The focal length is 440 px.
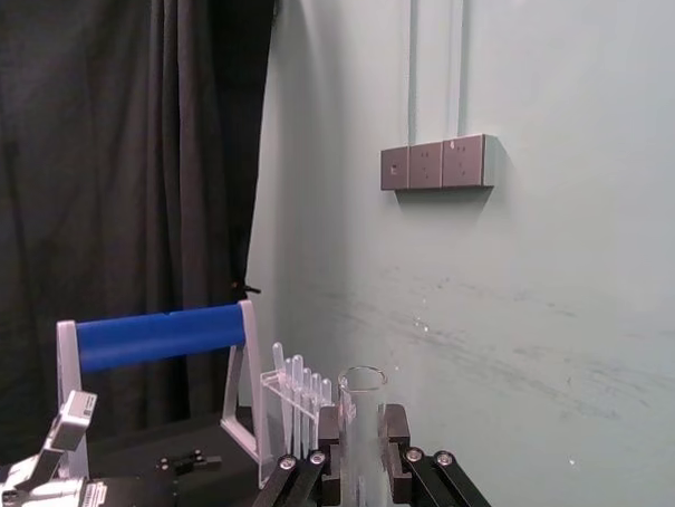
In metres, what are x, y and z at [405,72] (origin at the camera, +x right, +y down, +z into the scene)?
(0.149, -0.398, 0.971)

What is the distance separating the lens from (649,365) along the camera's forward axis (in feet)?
1.961

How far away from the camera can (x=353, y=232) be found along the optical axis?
3.781ft

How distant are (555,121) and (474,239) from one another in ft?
0.798

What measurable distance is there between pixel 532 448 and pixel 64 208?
1255 millimetres

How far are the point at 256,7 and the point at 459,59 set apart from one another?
2.557ft

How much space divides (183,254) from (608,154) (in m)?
0.882

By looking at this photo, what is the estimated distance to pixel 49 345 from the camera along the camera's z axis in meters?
1.198

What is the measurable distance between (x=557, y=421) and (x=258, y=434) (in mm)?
510

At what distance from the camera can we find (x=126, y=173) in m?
1.213

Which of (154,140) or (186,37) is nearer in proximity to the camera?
(186,37)

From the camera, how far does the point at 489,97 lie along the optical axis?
799 mm

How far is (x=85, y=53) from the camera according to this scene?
1173 mm

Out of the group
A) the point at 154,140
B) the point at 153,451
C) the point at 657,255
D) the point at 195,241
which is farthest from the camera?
the point at 154,140

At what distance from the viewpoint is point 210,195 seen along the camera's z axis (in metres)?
1.060

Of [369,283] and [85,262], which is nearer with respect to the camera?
[369,283]

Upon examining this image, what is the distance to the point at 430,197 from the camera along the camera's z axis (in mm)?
927

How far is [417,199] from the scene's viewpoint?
95.5cm

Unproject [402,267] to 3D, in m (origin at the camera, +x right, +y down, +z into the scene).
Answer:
(0.147, 0.032, 1.002)

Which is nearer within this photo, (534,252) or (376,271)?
(534,252)

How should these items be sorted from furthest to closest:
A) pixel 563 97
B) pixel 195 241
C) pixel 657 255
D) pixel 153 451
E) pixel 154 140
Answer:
pixel 154 140 → pixel 195 241 → pixel 153 451 → pixel 563 97 → pixel 657 255

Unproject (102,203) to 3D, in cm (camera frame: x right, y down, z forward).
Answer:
(-65.8, -13.9, 122.3)

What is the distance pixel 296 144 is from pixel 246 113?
0.575ft
